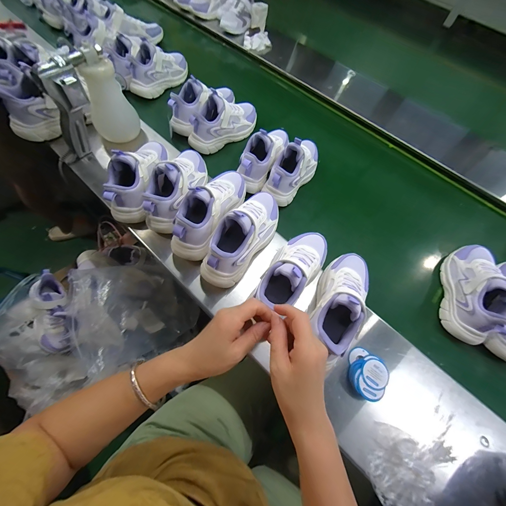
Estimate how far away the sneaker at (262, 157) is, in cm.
60.9
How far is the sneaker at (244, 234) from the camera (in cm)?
46.9
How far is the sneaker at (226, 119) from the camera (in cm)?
66.6
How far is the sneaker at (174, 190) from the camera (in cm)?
50.5
